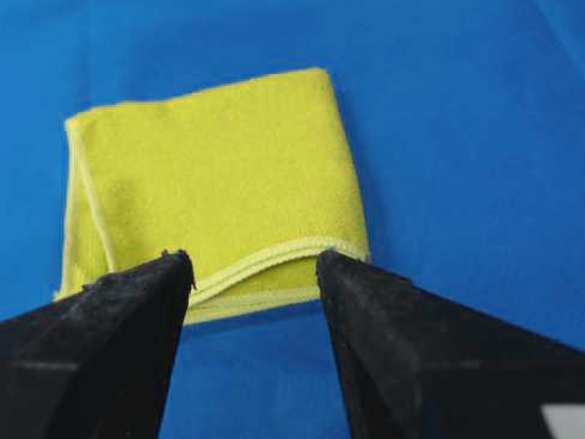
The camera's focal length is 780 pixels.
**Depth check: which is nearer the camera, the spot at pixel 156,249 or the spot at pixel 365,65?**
The spot at pixel 156,249

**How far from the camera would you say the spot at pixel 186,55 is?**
506mm

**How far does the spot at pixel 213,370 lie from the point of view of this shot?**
342mm

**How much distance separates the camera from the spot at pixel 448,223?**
382mm

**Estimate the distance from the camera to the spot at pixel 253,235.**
370mm

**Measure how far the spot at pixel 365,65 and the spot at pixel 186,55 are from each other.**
118mm

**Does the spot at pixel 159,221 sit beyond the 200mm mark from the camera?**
Yep

